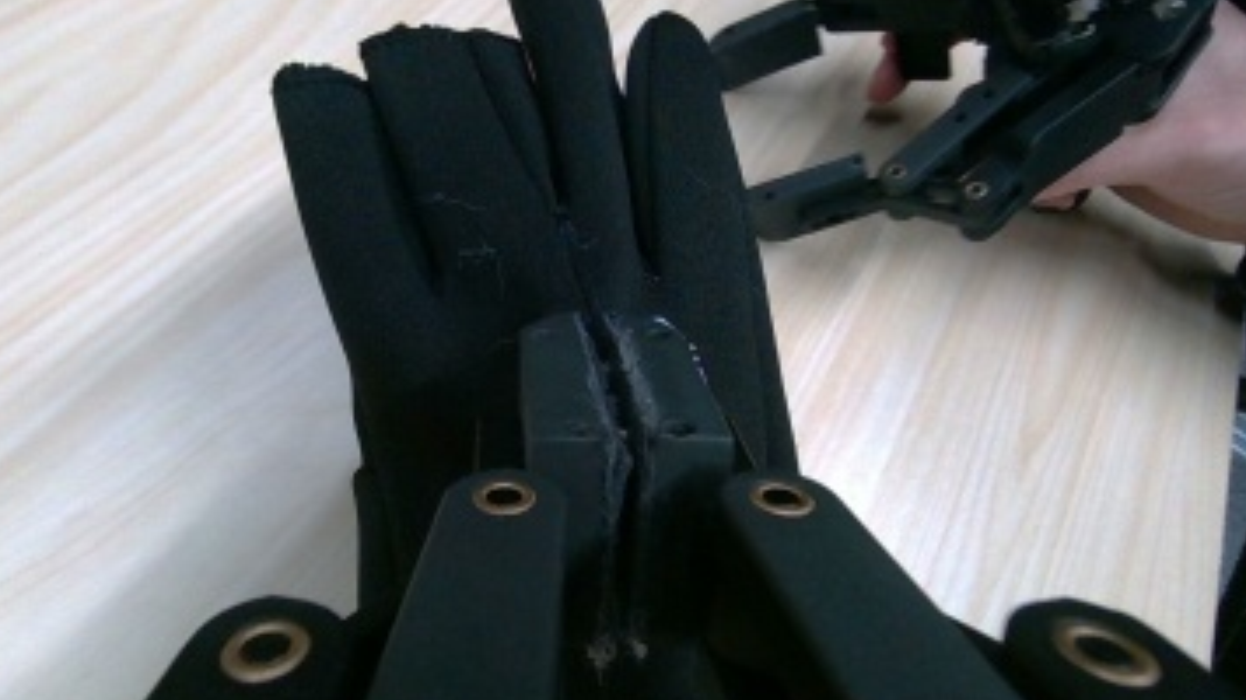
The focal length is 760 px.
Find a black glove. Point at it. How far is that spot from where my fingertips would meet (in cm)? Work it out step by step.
Where the fingertips would meet: pixel (593, 379), depth ≈ 11.4 cm
Black glove: pixel (516, 197), depth ≈ 13.2 cm
Forward = object depth - fingertip depth = 13.2 - 11.4 = 1.8 cm
Right of the fingertips ≈ -1.2 cm
Down from the fingertips ≈ -3.0 cm
Straight-line distance = √(forward² + right² + down²) = √(1.8² + (-1.2)² + (-3.0)²) = 3.7 cm
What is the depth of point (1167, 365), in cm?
27.3
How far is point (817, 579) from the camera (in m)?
0.06
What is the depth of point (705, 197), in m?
0.14
